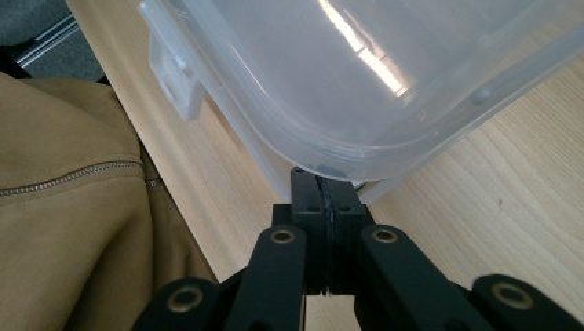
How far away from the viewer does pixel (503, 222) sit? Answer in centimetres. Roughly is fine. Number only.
22
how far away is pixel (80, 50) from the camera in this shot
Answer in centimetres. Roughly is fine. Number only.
113
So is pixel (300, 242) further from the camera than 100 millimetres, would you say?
No
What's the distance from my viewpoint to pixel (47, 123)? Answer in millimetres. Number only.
250
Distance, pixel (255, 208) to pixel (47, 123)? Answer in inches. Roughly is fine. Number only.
7
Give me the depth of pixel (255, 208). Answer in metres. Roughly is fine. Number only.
0.26
